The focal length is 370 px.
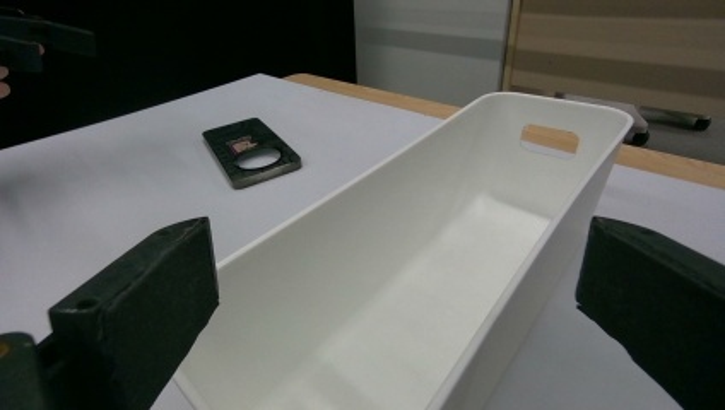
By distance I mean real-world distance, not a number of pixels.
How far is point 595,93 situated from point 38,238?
1507mm

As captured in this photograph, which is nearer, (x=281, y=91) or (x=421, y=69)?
(x=281, y=91)

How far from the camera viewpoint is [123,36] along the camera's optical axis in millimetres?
1007

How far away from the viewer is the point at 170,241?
0.250 ft

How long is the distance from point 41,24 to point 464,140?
42.4 centimetres

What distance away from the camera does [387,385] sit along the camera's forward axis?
0.196 meters

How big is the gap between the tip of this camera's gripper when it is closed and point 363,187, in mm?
88

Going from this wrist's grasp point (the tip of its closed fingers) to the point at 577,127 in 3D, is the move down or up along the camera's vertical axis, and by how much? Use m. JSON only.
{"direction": "up", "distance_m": 0.061}

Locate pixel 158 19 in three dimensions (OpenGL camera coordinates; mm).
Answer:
(-582, 530, -1054)

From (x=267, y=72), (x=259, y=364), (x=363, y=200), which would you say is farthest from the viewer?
(x=267, y=72)

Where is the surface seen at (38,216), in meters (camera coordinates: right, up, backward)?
(-0.323, -0.011, -0.368)

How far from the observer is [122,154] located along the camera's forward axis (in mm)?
477

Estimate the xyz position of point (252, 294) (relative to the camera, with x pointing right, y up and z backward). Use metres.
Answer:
(-0.048, -0.039, -0.162)

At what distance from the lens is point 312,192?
0.366m

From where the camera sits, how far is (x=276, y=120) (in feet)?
1.750

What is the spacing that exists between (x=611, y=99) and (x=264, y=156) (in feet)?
4.241

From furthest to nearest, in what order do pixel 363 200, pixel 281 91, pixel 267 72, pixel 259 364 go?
1. pixel 267 72
2. pixel 281 91
3. pixel 363 200
4. pixel 259 364

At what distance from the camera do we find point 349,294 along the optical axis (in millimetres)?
222

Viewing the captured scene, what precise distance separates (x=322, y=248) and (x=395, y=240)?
7.0cm

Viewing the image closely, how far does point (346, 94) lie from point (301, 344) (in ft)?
1.748

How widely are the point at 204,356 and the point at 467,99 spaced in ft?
5.338

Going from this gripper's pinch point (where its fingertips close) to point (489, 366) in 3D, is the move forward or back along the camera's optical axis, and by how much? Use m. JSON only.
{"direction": "forward", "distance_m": 0.032}

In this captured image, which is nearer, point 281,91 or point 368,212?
point 368,212

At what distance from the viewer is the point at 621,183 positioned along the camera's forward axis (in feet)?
1.101

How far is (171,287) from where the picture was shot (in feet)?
0.239

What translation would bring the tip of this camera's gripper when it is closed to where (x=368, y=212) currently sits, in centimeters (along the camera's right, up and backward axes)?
(-0.5, 0.2, -9.8)

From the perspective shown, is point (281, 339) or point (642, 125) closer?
point (281, 339)
